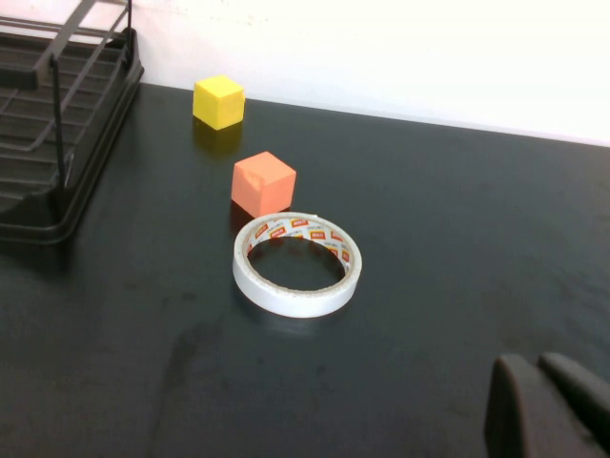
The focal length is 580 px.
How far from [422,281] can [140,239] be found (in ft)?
0.70

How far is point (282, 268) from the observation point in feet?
1.39

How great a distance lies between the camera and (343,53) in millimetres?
599

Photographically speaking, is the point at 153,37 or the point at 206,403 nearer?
the point at 206,403

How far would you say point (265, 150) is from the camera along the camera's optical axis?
541mm

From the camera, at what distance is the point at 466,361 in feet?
1.27

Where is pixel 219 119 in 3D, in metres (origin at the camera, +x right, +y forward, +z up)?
(-0.079, 0.549, 0.115)

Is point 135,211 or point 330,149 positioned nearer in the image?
point 135,211

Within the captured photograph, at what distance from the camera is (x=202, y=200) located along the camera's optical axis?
1.537 ft

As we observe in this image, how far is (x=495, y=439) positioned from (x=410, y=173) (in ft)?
1.50

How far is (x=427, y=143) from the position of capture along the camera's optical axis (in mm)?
602

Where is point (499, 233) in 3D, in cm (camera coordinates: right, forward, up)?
(17.1, 50.5, 0.7)

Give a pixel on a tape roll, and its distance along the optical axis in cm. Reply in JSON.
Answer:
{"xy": [297, 262], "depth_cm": 43.1}

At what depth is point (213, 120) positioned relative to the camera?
0.55 m

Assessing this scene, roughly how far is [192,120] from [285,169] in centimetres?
14.9

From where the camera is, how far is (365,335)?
1.274ft

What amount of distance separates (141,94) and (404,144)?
0.27 metres
